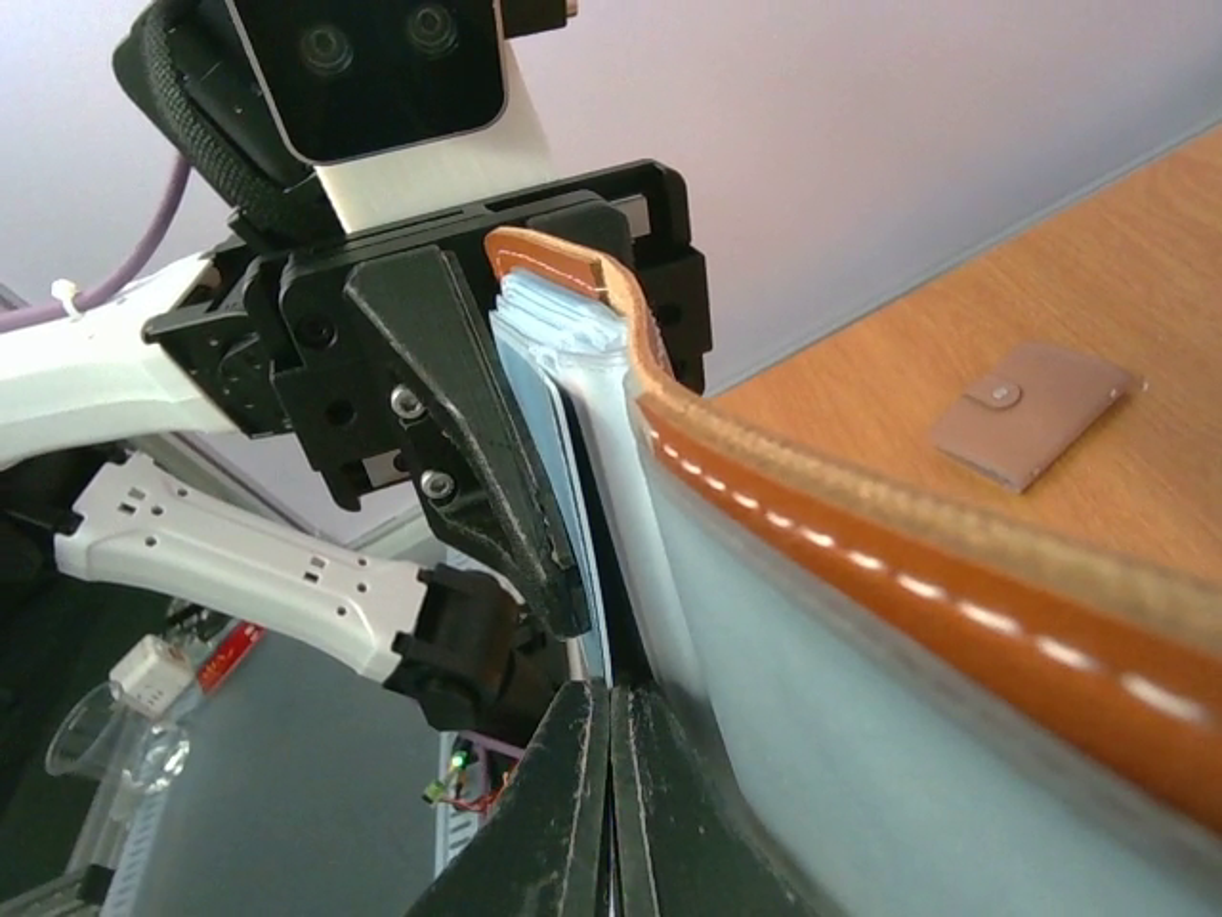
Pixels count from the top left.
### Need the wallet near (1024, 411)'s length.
about 111 mm

